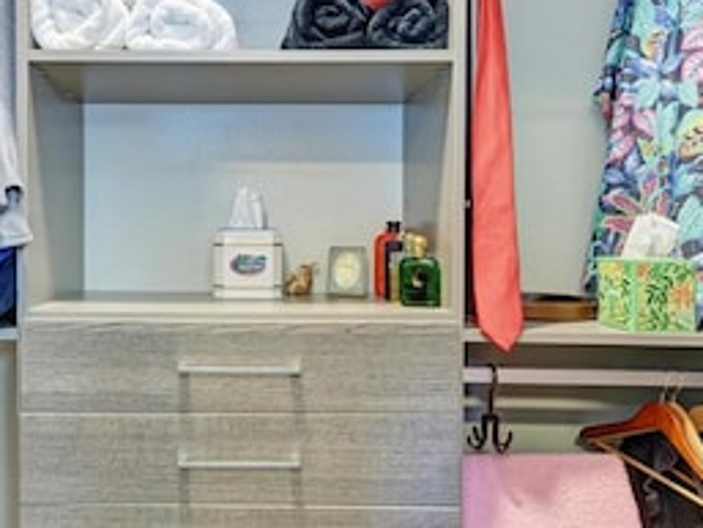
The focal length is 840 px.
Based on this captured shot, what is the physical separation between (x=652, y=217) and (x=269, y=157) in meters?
0.72

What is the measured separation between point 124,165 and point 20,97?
1.49 ft

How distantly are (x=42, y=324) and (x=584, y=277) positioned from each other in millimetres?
1063

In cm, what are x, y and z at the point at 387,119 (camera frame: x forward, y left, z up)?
(169, -7, 30)

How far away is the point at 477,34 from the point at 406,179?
1.39ft

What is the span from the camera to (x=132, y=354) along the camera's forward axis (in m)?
1.21

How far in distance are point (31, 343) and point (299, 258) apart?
0.62 metres

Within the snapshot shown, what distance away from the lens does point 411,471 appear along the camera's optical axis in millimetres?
1249

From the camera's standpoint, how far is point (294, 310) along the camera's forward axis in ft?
4.27

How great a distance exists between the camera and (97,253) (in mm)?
1651

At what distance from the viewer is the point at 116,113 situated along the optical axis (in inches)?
64.6

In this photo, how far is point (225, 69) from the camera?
4.30ft

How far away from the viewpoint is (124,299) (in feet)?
4.83

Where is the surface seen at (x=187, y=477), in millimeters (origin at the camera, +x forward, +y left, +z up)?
(1230, 245, -312)

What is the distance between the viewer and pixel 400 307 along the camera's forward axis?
4.45ft

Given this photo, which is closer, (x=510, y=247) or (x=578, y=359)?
(x=510, y=247)

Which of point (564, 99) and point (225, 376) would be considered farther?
point (564, 99)

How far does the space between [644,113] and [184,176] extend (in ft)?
2.85

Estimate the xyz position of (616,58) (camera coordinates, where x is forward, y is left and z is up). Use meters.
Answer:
(1.61, -0.49, 0.39)

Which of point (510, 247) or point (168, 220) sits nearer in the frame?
point (510, 247)

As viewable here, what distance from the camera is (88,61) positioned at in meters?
1.20
